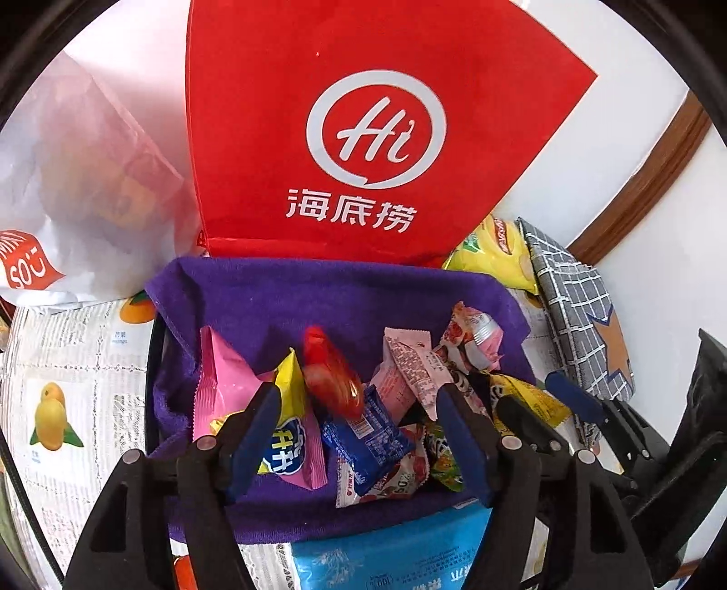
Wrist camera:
Query: Can you estimate how far the spot at (202,401) is from the spot at (571,155)? Give it in millimeters. Answer in JSON.
Result: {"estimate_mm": 529}
Query: Find a purple cloth. Give the pixel, then the depth in millimeters. Answer in JSON.
Result: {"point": [318, 295], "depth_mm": 247}
Query: How far into the scene is the spot at (247,414), counting from the camera? Give it in millimeters. Answer in JSON.
Result: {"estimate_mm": 90}
Query: Can you see the blurred red snack packet? Answer in JSON.
Result: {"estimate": true}
